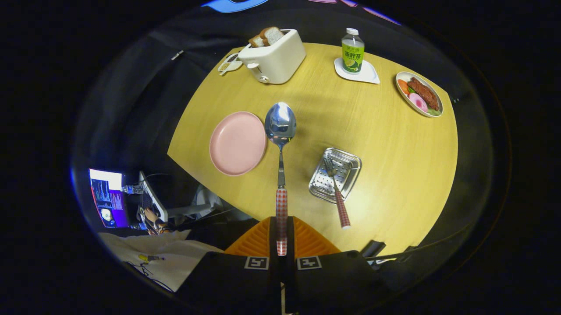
The z-distance from the camera to pixel <378, 200> is twenty-eight centimetres.
Pixel <226, 188> has a depth from the camera of forty-one centimetres.
The depth at pixel <192, 74> is seventy-one centimetres.
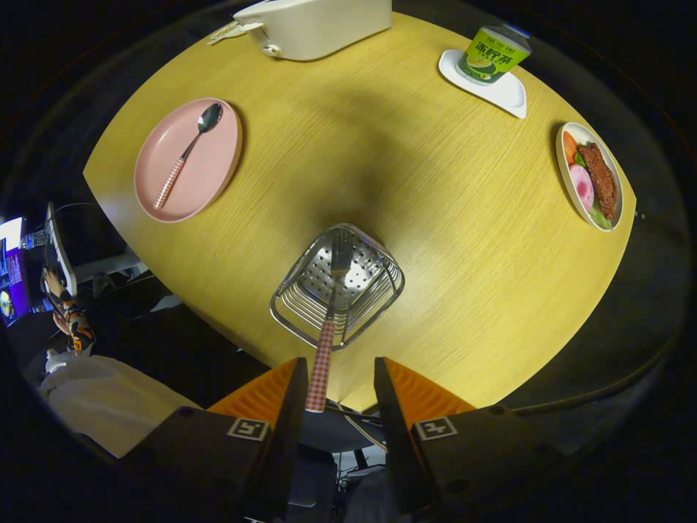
The z-distance from the camera to pixel <261, 127> is twenty-four centimetres.
The plate at <215, 181> has a depth from the camera of twenty-five centimetres.
The depth at pixel <343, 354> is twenty-nine centimetres.
